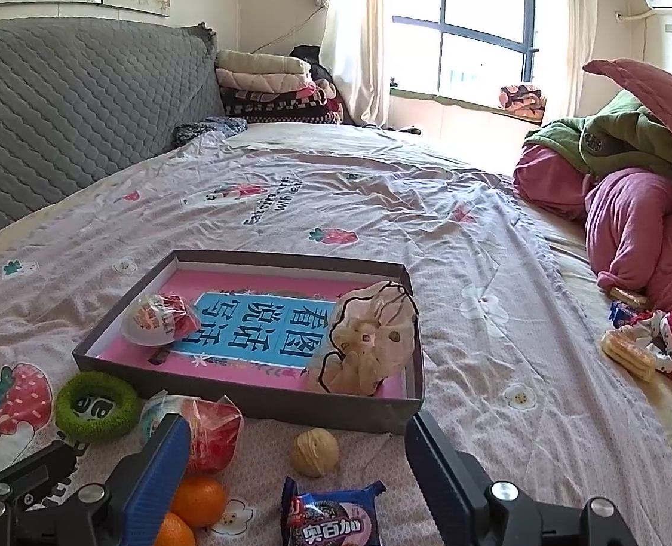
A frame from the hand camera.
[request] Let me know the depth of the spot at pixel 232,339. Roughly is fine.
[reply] Looks like 34cm.
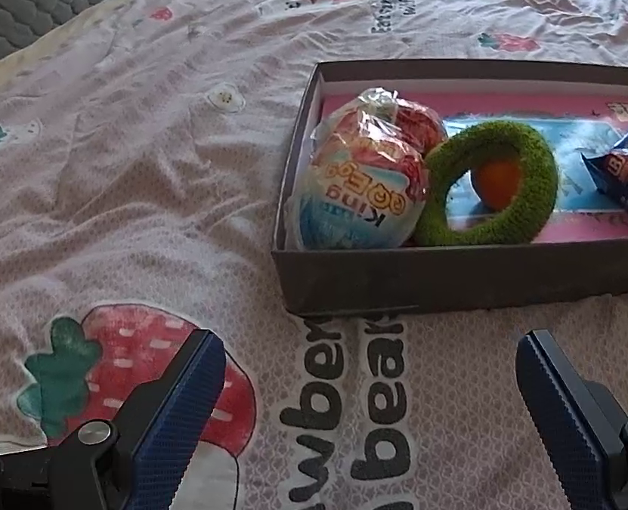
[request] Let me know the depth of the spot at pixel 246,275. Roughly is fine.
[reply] Looks like 23cm.
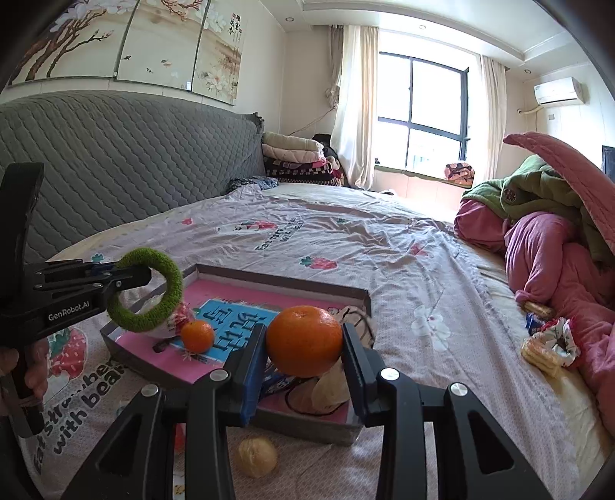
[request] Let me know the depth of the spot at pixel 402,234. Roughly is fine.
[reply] Looks like 69cm.
